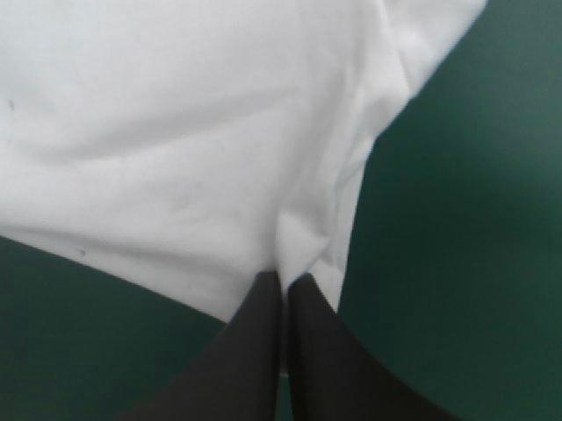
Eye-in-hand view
How far away from the viewer does pixel (435, 124) sit, in meters?
0.107 m
Tell me the distance between the camera and pixel (411, 353). (Unit: meters)
0.134 m
Say how far pixel (223, 356) is from pixel (364, 191). (Unit: meters)
0.060 m
Guess how far pixel (63, 263) is from the lens. (Unit: meters)
0.157 m
the depth at pixel (185, 259), in meters?
0.135 m
How far does pixel (63, 263) sit from pixel (411, 353), in meters?
0.122 m
Which is closest to the camera between pixel (364, 191) and pixel (223, 356)?
pixel (223, 356)
Can you estimate how far pixel (435, 124) is from pixel (394, 128), in meters?
0.010 m
